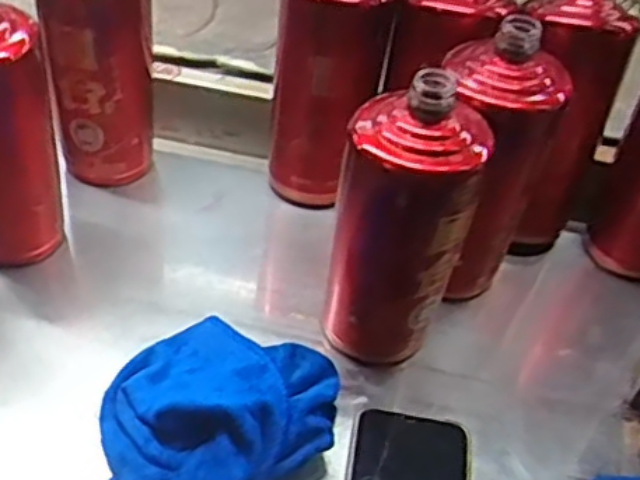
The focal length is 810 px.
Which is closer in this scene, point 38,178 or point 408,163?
point 408,163

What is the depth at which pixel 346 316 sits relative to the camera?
1.818 feet

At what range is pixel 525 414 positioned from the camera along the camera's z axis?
0.550m

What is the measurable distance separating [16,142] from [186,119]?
0.247 metres

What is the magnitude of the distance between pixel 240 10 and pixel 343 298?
1.334 feet

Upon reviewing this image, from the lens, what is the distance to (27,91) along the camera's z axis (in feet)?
1.786

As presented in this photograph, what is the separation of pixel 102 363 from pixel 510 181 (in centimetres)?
30.2

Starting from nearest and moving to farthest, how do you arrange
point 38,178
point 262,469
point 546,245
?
point 262,469 < point 38,178 < point 546,245

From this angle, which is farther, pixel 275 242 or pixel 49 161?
pixel 275 242

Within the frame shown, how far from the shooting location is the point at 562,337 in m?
0.612

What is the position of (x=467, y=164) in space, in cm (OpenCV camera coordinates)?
(8.2, -4.0, 48.0)

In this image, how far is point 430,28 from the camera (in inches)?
24.11

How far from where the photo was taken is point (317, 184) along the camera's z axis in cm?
67.5

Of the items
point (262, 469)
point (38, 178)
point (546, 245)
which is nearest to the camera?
point (262, 469)

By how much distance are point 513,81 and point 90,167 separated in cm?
34.3

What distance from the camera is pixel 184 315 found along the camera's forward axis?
588 millimetres

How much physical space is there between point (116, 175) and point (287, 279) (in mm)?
174

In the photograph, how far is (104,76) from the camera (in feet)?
2.033

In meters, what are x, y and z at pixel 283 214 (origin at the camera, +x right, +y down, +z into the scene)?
(-0.032, -0.019, 0.692)

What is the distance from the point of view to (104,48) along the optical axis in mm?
608

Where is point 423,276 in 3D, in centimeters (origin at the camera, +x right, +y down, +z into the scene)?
(6.4, 2.4, 51.8)

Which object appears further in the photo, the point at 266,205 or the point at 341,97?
the point at 266,205

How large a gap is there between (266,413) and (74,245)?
0.257 meters
